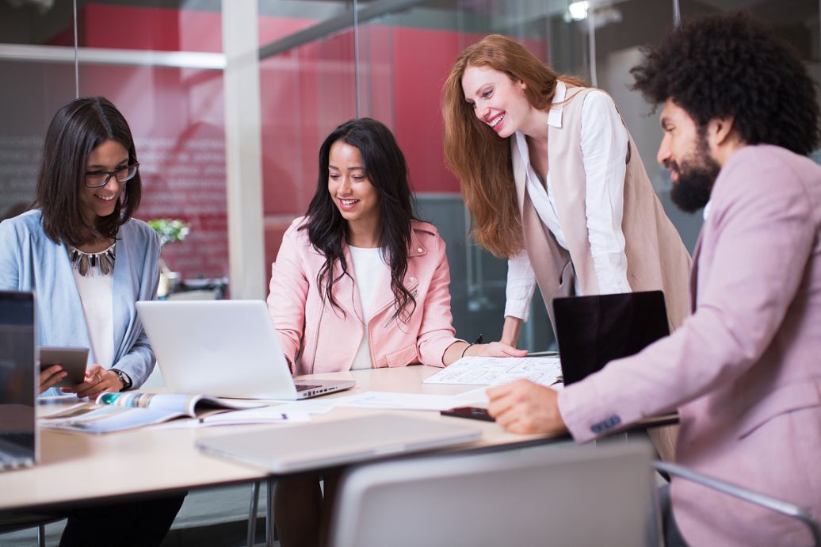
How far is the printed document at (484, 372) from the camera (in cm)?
230.9
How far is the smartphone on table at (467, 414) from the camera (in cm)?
174.8
